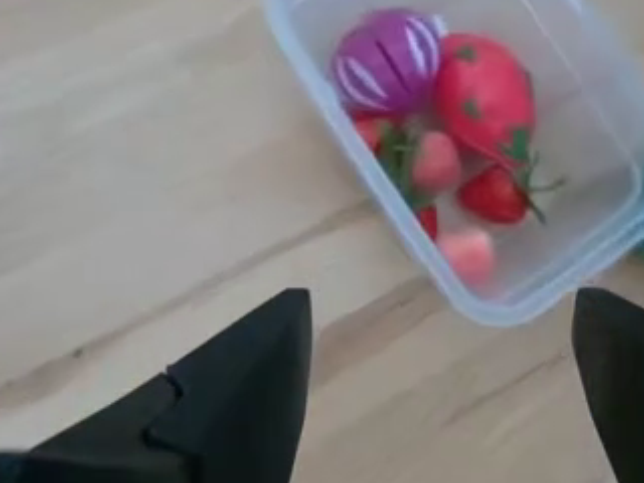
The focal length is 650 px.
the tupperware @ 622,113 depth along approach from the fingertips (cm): 19
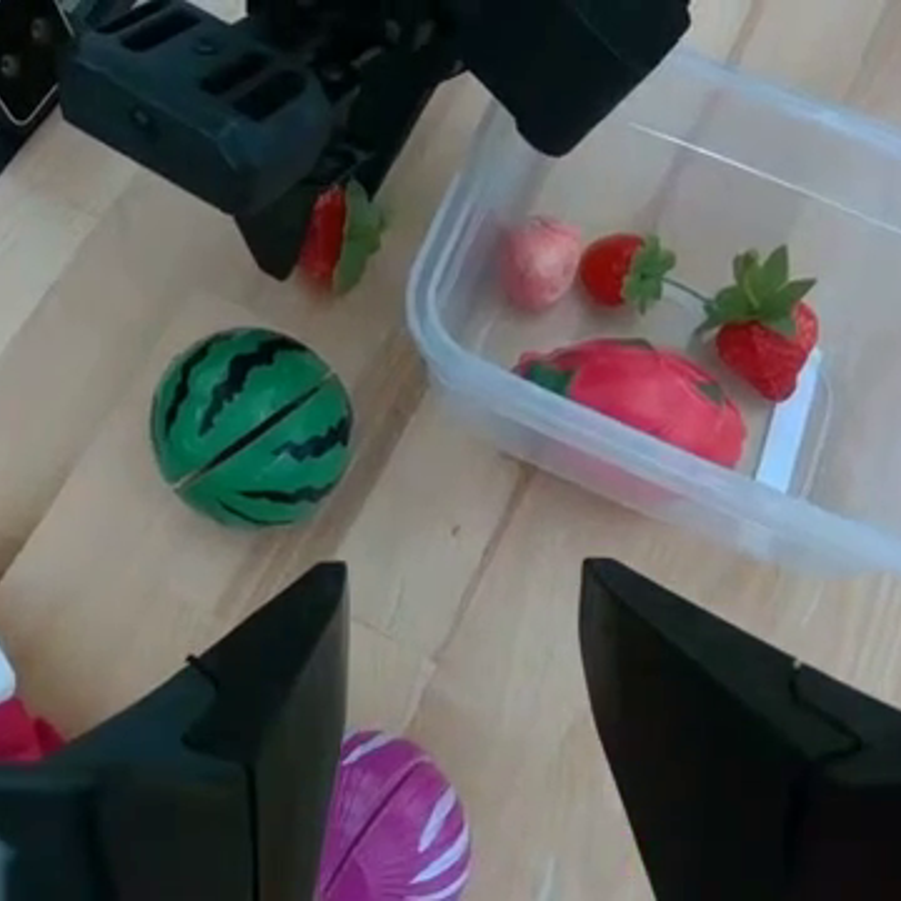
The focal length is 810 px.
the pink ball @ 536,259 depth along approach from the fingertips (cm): 20
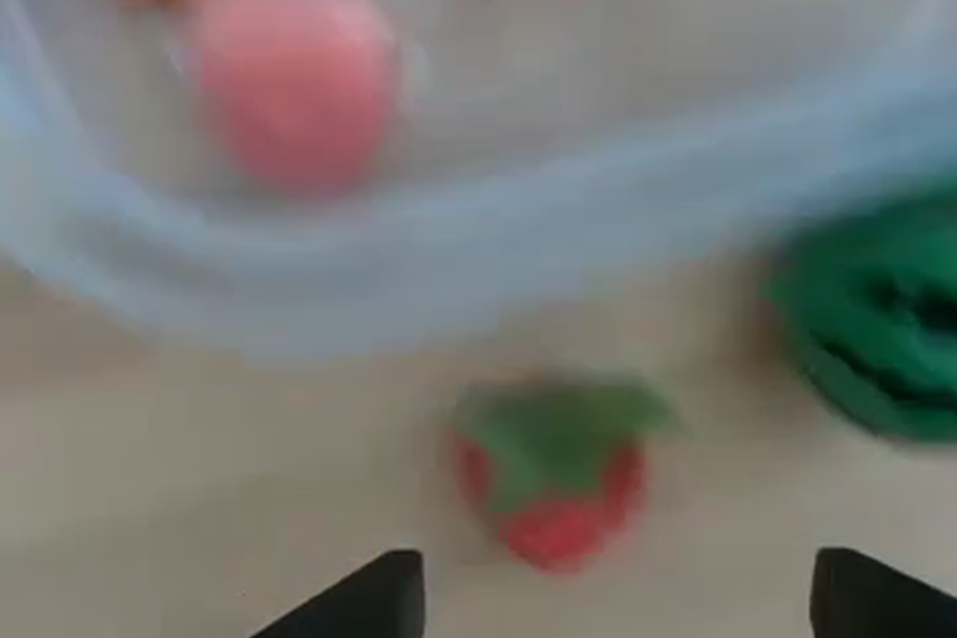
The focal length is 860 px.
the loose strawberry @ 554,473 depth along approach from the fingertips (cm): 3
